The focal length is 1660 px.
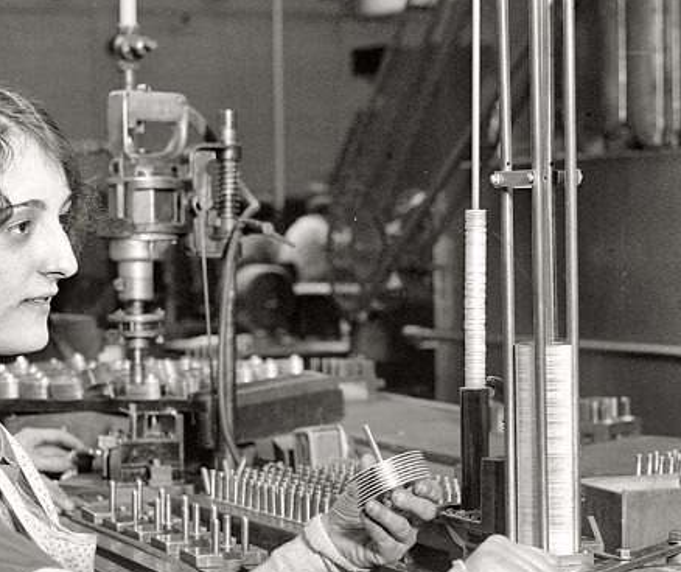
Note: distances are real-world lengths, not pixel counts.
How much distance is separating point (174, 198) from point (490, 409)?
1070 millimetres

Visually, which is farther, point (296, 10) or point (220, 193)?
point (296, 10)

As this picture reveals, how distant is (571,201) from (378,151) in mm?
4666

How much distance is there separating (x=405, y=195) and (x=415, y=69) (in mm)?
467

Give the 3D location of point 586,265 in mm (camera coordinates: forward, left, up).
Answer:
(4810, -710, 60)

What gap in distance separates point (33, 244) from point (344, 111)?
547 inches

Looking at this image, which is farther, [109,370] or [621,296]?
[621,296]

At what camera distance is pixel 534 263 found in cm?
169

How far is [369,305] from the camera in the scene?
6.44 m

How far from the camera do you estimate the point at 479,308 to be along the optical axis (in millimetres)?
1851

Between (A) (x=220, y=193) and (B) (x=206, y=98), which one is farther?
(B) (x=206, y=98)

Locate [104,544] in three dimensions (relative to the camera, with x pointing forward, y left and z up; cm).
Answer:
(243, 35, -38)

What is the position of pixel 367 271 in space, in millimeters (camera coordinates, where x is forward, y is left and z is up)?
(6316, -103, 56)

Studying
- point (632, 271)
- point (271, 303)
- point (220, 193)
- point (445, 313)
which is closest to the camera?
point (220, 193)

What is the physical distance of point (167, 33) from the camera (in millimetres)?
15095

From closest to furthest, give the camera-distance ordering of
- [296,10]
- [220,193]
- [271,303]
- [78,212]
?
[78,212]
[220,193]
[271,303]
[296,10]

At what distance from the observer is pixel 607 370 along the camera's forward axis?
15.5 feet

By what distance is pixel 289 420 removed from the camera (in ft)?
10.1

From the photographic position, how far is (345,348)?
5941 millimetres

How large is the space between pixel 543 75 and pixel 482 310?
0.28 metres

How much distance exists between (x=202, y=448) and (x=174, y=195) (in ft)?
1.58

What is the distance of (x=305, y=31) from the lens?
15221 mm

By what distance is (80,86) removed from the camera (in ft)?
49.4
